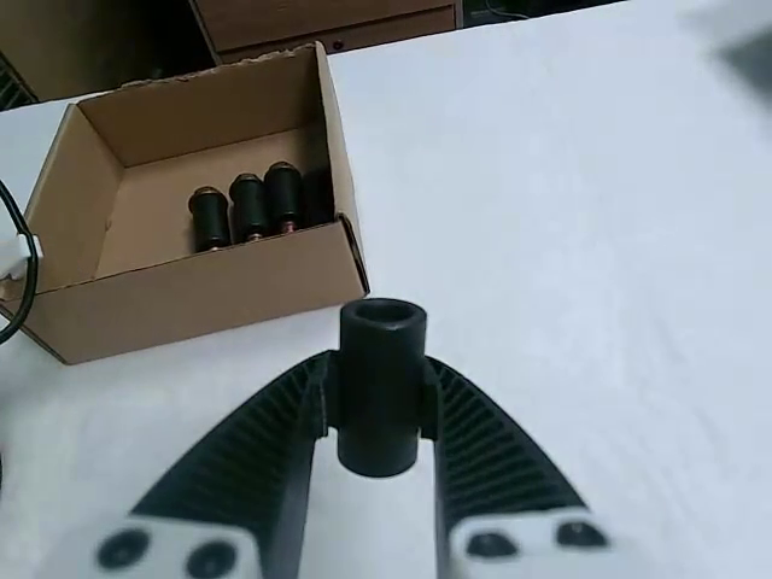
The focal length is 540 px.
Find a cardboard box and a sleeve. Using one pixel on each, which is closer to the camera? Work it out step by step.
Cardboard box: at (193, 303), depth ≈ 23.3 cm
Sleeve: at (381, 398), depth ≈ 12.5 cm
Comparison: 12.5 < 23.3
Answer: sleeve
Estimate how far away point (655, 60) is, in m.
0.319
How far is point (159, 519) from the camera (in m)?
0.078
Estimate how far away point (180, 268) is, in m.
0.218
